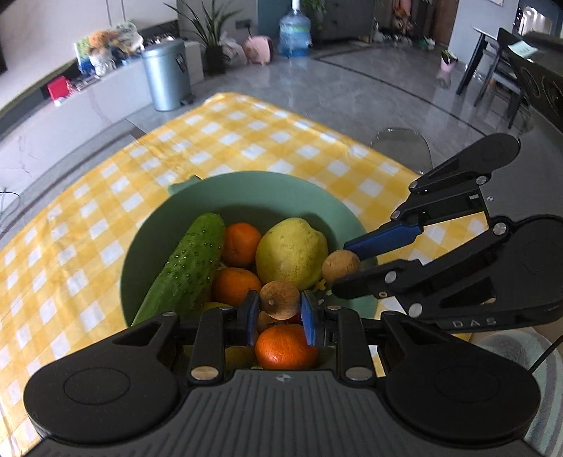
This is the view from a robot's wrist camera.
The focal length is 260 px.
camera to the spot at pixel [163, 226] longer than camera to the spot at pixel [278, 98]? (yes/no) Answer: No
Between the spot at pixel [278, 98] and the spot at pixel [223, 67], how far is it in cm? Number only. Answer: 65
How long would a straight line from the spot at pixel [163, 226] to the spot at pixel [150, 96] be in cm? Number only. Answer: 160
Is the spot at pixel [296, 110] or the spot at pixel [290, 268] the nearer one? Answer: spot at pixel [290, 268]
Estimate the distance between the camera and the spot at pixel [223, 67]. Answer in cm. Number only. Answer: 162
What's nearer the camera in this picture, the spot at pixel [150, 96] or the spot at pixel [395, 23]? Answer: spot at pixel [150, 96]
